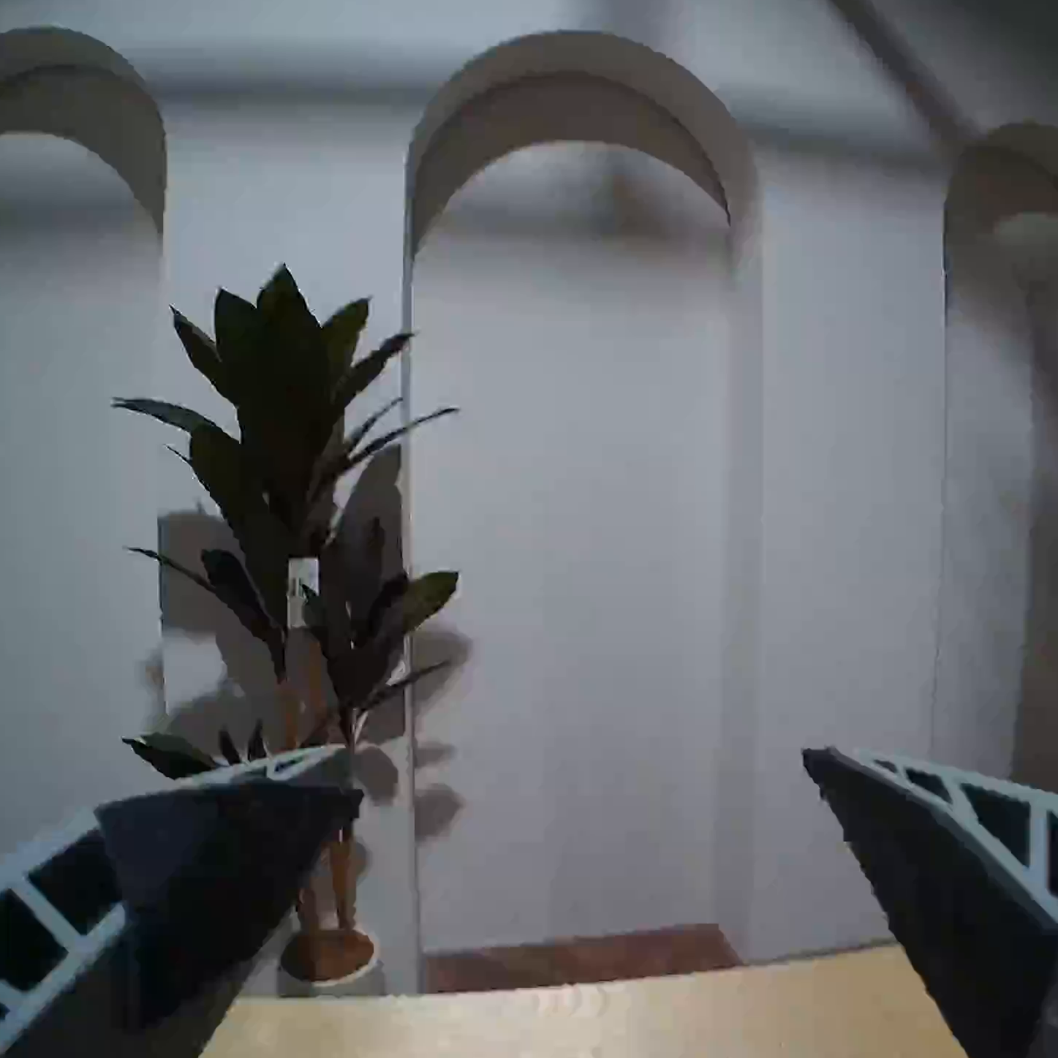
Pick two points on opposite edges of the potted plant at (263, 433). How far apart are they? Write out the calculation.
Actual size ≈ 71.3 cm
Opposite edges: (172, 313), (413, 629)
Size in pixels = √((413 - 172)² + (629 - 313)²) = 397 px
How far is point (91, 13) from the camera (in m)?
1.239
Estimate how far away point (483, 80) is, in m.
1.541
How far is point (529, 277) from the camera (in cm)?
167.3
